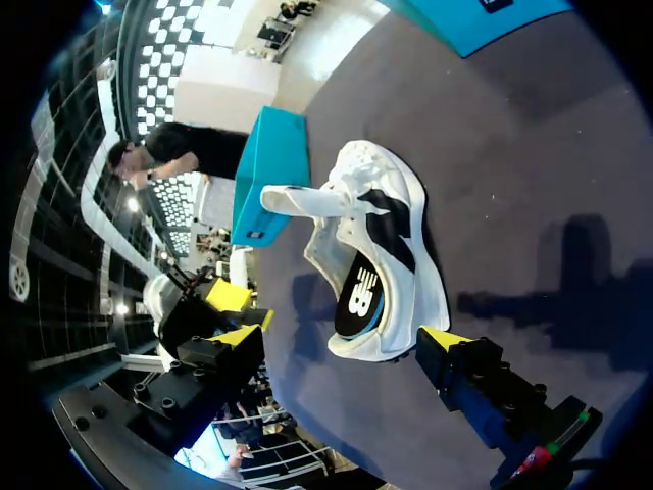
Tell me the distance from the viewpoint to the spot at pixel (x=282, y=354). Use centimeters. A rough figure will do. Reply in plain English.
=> In camera coordinates, the spot at pixel (x=282, y=354) has a depth of 64 cm.
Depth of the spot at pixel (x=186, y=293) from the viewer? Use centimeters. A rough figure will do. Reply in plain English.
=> The spot at pixel (x=186, y=293) appears at a camera distance of 20 cm.
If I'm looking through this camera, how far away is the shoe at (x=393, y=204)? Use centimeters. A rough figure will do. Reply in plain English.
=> From the viewpoint of this photo, the shoe at (x=393, y=204) is 22 cm away.
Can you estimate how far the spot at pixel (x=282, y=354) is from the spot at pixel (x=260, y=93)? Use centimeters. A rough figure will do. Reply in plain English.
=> The vector from the spot at pixel (x=260, y=93) to the spot at pixel (x=282, y=354) has a length of 578 cm.
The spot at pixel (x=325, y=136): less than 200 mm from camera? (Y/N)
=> N.
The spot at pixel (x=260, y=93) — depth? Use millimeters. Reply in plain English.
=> The distance from the camera to the spot at pixel (x=260, y=93) is 4055 mm.
